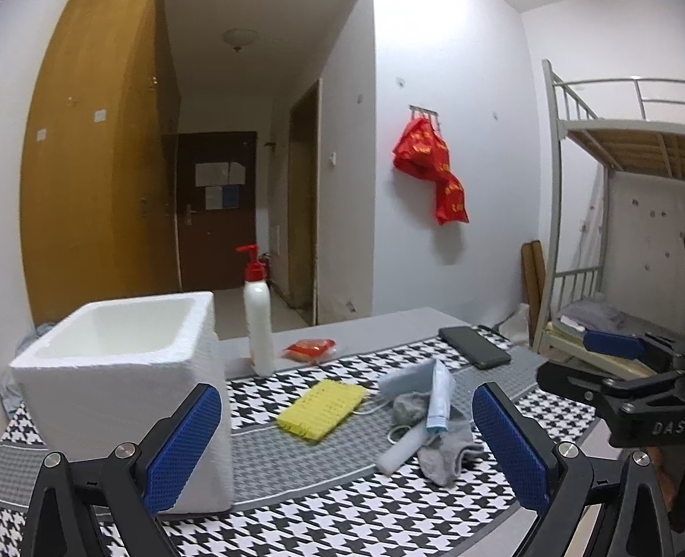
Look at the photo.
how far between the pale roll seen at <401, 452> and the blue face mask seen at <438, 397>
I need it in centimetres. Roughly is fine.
7 cm.

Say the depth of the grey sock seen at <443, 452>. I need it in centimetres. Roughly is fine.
27 cm.

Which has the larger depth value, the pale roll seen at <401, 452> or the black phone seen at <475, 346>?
The black phone.

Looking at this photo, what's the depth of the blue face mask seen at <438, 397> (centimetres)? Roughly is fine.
30 cm.

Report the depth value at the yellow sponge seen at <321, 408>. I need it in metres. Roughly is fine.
0.35 m.

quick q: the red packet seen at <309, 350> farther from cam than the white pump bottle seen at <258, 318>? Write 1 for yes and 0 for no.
1

